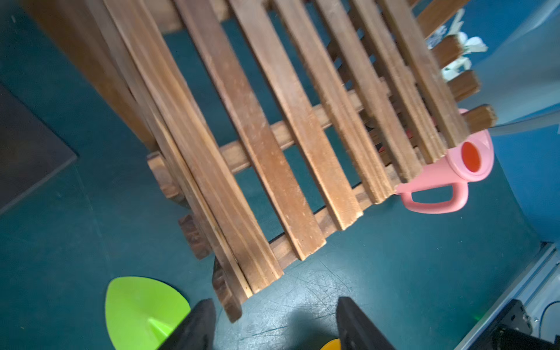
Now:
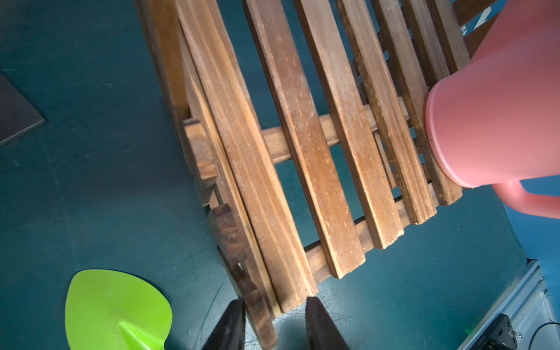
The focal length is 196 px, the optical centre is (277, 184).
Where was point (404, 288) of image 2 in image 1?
[407, 278]
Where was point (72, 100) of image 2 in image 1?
[97, 137]
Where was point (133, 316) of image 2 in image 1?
[159, 314]
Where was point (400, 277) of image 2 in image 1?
[402, 268]
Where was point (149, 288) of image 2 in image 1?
[171, 290]
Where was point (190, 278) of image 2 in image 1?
[204, 279]
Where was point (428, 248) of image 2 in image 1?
[430, 238]
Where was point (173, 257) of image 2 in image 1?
[189, 263]
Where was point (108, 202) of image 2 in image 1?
[131, 220]
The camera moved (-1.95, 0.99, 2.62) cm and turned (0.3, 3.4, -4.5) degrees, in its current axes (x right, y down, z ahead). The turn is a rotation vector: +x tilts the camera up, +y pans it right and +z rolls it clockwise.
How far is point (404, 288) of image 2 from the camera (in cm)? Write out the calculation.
Match in image 1: (407, 278)
Lens distortion: small, but non-square pixels can throw off triangulation
Depth ≈ 33.2 cm
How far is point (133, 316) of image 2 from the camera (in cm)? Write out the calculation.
Match in image 1: (159, 314)
Lens distortion: small, but non-square pixels can throw off triangulation
Depth ≈ 18.6 cm
